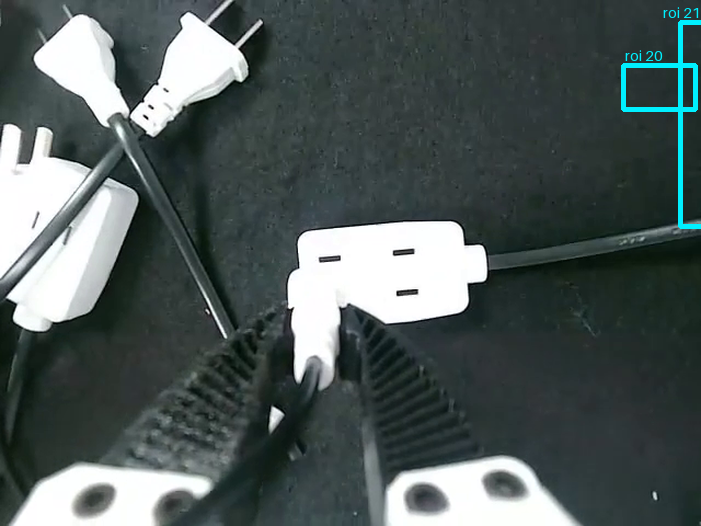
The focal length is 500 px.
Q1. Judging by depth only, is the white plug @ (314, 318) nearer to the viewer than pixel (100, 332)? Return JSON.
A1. {"estimate": true}

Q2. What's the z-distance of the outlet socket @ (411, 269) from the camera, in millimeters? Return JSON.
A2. {"estimate_mm": 141}

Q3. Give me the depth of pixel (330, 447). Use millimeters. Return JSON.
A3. {"estimate_mm": 168}

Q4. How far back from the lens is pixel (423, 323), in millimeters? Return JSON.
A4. {"estimate_mm": 161}

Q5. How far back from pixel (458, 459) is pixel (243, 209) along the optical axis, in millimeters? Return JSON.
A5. {"estimate_mm": 83}

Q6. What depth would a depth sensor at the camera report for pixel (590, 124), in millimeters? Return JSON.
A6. {"estimate_mm": 152}

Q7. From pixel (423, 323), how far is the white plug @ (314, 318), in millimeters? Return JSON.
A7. {"estimate_mm": 50}

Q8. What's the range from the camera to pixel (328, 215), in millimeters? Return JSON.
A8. {"estimate_mm": 164}

